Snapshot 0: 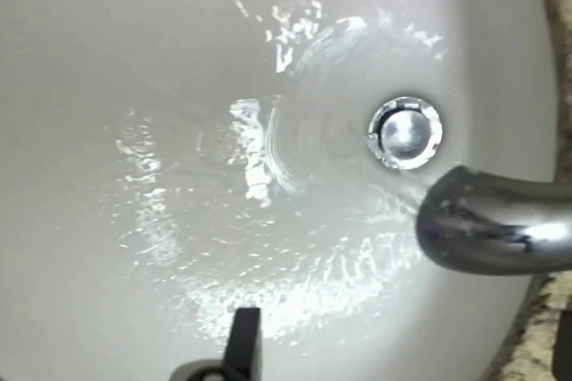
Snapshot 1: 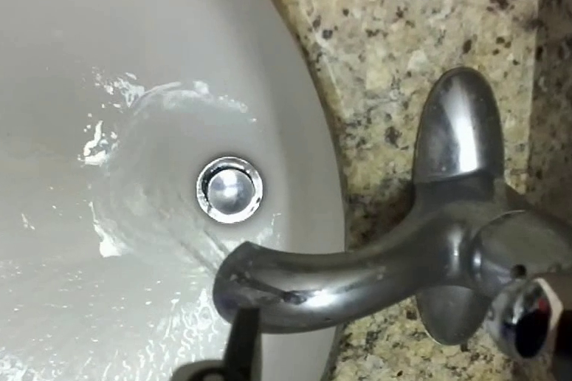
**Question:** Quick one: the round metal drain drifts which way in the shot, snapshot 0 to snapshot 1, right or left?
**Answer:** left

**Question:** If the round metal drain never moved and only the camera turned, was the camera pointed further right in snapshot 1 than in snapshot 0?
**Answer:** yes

